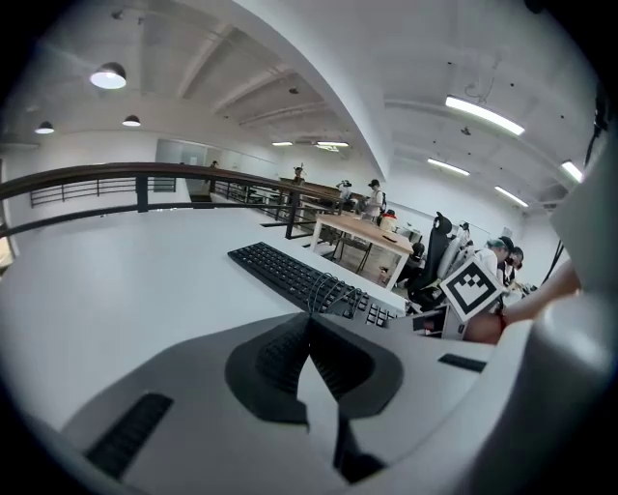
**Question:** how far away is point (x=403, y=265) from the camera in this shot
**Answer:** I'd say 110.6 centimeters.

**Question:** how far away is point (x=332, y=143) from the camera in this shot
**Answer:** I'd say 441.4 centimeters.

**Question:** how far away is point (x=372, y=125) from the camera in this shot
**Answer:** I'd say 211.8 centimeters.

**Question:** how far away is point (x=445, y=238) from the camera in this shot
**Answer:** I'd say 104.1 centimeters.

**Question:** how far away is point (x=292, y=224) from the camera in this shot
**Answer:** I'd say 158.0 centimeters.

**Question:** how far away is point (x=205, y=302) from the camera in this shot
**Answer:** I'd say 21.7 centimeters.

